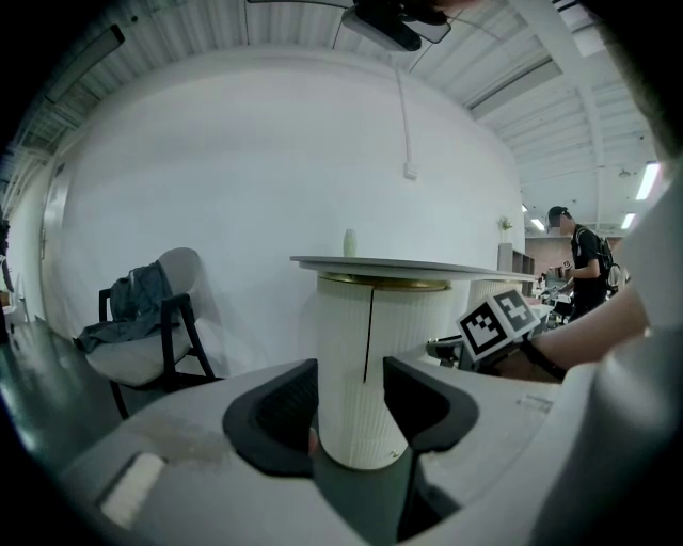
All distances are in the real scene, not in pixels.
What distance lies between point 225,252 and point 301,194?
46.3 centimetres

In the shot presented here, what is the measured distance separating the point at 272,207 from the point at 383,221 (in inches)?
23.08

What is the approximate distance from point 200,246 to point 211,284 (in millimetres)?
193

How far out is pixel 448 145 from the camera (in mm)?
962

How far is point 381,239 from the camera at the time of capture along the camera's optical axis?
2.858ft

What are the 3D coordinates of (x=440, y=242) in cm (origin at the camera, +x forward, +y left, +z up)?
(99.6, -62.6, 22.5)

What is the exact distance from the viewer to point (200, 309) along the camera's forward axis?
2.084 ft

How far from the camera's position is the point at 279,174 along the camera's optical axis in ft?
2.246

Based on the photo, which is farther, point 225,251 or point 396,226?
point 396,226

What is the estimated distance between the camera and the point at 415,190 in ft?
2.968

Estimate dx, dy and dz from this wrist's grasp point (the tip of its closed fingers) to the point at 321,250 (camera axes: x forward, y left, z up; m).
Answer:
(0.674, 0.139, 0.180)

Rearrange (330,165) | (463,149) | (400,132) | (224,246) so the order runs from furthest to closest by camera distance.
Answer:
1. (463,149)
2. (400,132)
3. (330,165)
4. (224,246)

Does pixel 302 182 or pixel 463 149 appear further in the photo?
pixel 463 149

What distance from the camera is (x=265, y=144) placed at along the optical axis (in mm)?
641

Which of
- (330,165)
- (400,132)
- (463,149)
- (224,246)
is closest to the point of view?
(224,246)

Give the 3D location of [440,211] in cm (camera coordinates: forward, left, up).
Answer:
(97.6, -63.2, 44.1)

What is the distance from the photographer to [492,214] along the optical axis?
1.178 metres

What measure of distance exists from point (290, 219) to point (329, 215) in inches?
7.50

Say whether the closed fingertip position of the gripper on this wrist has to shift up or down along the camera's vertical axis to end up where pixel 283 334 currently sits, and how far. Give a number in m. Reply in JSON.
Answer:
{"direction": "down", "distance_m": 0.251}

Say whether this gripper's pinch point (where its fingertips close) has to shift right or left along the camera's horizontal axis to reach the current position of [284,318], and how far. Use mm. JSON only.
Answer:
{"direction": "left", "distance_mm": 329}

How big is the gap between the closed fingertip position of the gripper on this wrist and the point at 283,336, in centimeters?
79.0

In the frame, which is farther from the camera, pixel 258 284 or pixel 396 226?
pixel 396 226

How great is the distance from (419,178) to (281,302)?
1.120 m

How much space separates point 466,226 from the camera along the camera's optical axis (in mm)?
1068

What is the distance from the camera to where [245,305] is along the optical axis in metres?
0.706

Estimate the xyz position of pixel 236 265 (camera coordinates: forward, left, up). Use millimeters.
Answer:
(676, 533, 51)

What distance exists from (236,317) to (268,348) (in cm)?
23.0
